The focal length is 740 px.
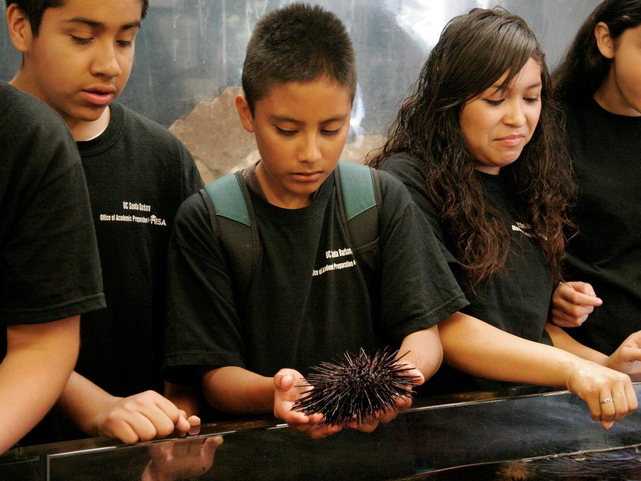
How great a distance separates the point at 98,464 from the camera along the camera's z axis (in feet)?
3.38

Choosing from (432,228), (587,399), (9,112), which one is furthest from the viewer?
(432,228)

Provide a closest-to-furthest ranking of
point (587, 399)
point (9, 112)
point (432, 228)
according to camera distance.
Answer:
point (9, 112) → point (587, 399) → point (432, 228)

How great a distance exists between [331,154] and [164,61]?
1369 mm

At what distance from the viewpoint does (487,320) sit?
4.98ft

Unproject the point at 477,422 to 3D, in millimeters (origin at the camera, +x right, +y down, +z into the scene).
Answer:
(258, 299, 1211)

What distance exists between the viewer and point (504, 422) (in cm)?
122

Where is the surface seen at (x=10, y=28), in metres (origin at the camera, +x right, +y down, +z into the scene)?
(-0.59, -0.40, 1.41)

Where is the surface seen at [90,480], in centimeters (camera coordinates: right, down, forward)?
(-32, 33, 101)

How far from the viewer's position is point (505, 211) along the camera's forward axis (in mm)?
1670

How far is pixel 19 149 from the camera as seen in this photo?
3.42ft

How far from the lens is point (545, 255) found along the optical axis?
1670 millimetres

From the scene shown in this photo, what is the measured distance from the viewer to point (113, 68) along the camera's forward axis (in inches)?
52.6

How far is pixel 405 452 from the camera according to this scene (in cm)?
115

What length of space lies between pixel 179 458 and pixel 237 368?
0.94 feet

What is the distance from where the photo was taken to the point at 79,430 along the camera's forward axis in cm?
126

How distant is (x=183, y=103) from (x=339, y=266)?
4.33 ft

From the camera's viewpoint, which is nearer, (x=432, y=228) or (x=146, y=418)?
(x=146, y=418)

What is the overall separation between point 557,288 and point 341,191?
2.06 ft

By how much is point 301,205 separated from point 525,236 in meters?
0.56

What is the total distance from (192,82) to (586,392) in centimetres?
173

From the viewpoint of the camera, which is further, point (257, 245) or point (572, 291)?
point (572, 291)

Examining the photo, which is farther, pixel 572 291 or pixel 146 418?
pixel 572 291
